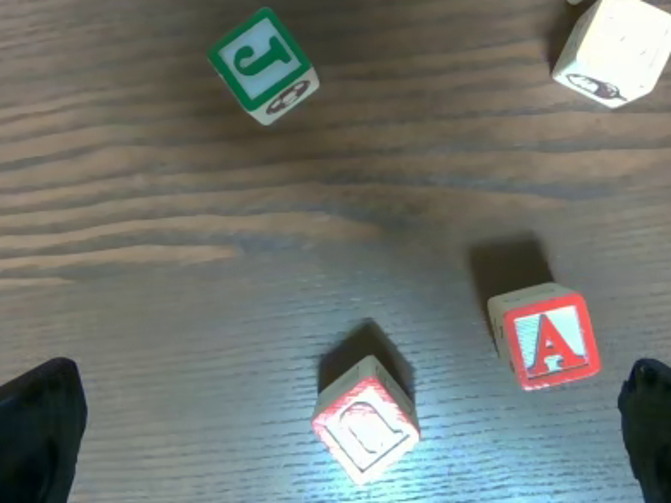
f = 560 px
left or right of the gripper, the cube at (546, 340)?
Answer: The cube at (546, 340)? right.
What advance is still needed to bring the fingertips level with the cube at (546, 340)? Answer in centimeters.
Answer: Still 8.5 centimeters.
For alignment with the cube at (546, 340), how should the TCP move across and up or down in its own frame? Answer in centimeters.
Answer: Move 7.2 centimeters to the right and 6.2 centimeters down.
